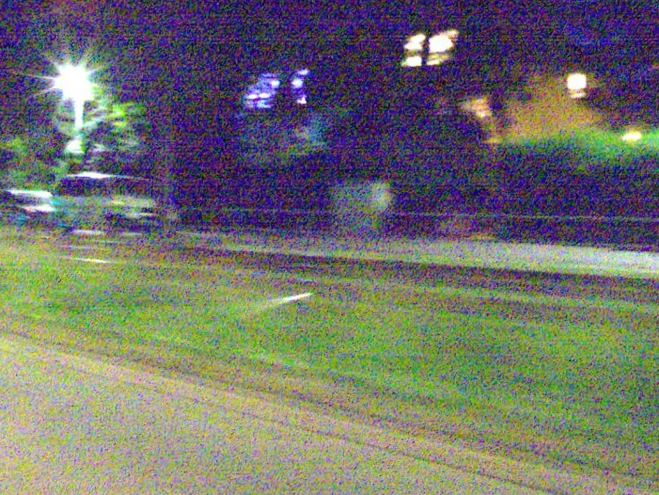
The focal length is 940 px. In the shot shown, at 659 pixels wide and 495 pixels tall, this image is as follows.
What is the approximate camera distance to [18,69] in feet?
162

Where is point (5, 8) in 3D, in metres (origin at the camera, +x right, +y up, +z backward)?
(-17.39, 11.71, -48.10)

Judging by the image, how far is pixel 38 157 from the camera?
162 ft

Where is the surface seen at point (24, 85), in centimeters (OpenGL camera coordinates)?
(-1672, 820, -4932)

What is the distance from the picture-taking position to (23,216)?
32.5 metres

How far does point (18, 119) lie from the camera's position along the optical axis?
49.5 metres

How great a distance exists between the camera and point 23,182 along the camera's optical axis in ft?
156

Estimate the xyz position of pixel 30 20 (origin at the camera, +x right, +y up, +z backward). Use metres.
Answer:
(-16.37, 11.36, -48.78)

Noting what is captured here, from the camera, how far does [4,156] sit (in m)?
47.3

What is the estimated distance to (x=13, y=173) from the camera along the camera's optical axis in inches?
1977

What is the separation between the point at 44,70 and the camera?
49509 millimetres

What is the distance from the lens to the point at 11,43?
160 feet
